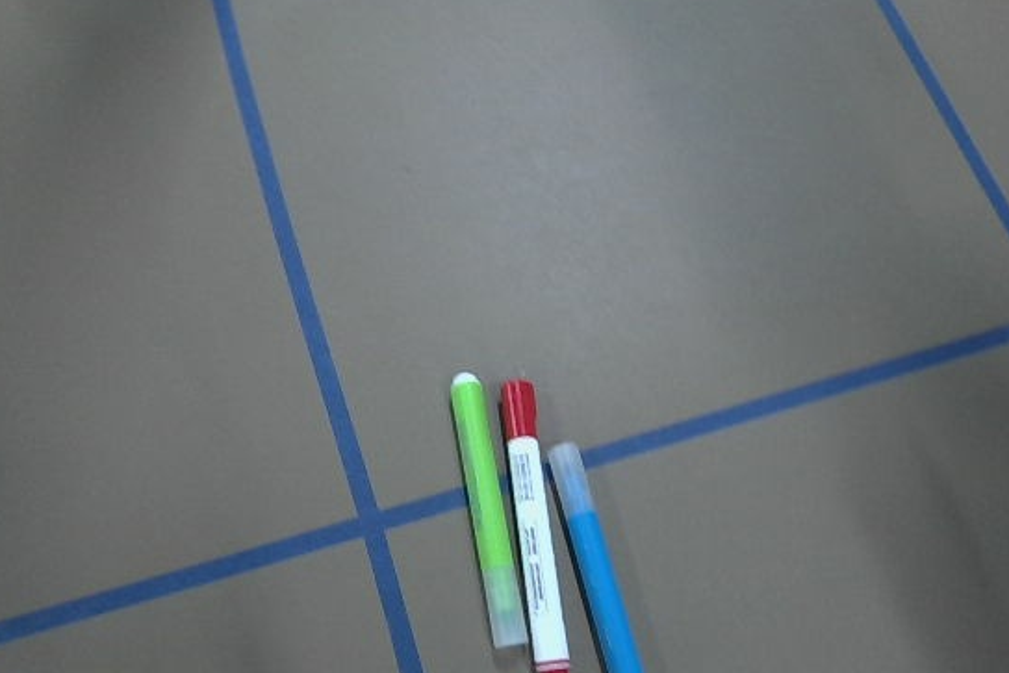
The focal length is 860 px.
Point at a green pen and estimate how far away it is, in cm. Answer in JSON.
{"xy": [505, 607], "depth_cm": 39.0}
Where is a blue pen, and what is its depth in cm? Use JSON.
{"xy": [607, 612], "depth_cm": 39.2}
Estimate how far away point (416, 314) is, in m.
0.448
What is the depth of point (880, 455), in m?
0.442
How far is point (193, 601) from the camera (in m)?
0.391
